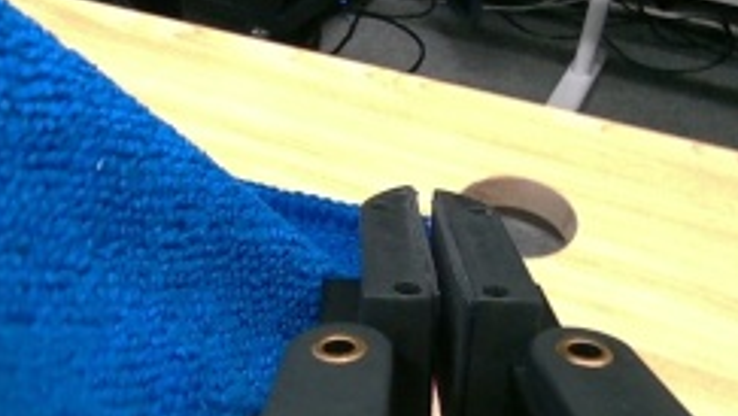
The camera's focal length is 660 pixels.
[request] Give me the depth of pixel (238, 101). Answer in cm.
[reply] Somewhere near 33.2 cm.
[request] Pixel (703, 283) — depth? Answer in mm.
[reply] 243 mm.
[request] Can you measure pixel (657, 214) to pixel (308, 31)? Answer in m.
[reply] It's about 1.491 m.
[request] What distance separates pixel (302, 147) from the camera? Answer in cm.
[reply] Roughly 30.5 cm from the viewpoint.
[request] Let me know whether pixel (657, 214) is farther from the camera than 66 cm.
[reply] no
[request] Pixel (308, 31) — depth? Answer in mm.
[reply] Its depth is about 1669 mm.
